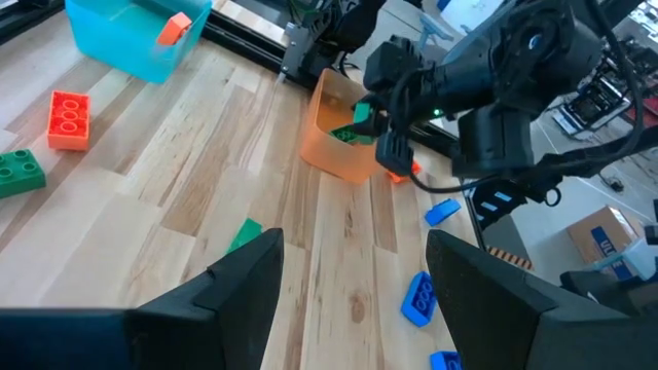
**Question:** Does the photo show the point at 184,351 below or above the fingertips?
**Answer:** below

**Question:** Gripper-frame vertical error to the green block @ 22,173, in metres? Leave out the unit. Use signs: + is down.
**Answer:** 0.031

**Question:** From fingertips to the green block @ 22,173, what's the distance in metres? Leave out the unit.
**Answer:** 0.337

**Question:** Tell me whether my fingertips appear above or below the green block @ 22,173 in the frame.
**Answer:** below

